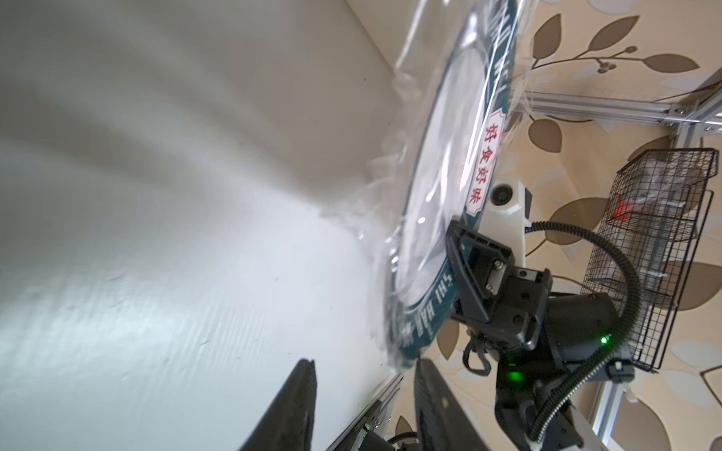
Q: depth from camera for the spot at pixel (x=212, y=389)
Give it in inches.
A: ~6.1 inches.
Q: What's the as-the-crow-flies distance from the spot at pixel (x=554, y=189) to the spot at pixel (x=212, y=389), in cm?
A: ~77.6 centimetres.
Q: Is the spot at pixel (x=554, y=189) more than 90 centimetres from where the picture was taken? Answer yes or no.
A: No.
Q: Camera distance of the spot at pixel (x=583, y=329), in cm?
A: ~25.0 centimetres.
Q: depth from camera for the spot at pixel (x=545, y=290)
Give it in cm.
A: ~22.6 centimetres.
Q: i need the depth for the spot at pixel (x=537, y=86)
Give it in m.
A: ~0.641 metres.
